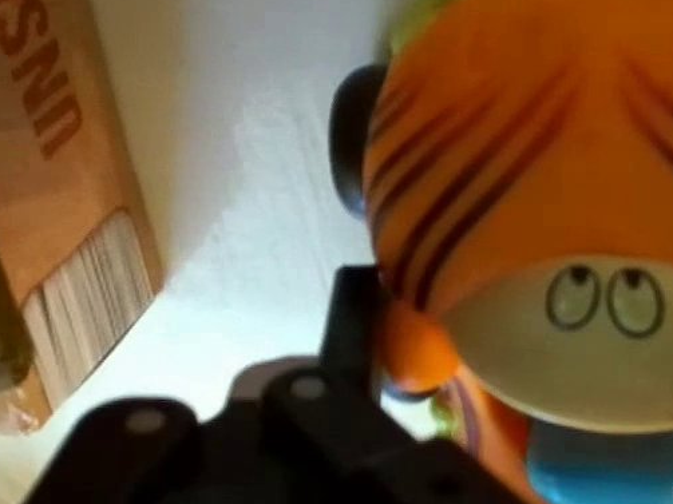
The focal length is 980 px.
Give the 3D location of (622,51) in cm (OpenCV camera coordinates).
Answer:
(3.9, -2.8, 13.1)

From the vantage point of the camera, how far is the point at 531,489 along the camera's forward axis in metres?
0.168

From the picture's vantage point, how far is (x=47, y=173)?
7.43 inches

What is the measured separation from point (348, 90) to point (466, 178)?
4.4 centimetres

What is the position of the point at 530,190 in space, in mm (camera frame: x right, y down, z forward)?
(27, -9, 135)

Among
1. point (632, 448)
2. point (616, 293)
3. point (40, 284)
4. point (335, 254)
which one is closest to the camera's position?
point (616, 293)

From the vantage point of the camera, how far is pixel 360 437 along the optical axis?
0.111 m

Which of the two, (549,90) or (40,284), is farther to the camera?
(40,284)

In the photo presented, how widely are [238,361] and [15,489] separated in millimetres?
95

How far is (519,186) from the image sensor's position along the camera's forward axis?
0.136 metres

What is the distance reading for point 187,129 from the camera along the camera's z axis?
21.0 cm

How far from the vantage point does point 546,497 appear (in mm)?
165

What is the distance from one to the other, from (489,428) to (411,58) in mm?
64

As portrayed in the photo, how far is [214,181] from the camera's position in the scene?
0.706ft

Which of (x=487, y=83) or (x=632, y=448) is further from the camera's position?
(x=632, y=448)

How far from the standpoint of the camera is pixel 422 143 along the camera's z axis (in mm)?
143

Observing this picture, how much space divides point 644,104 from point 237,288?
123mm
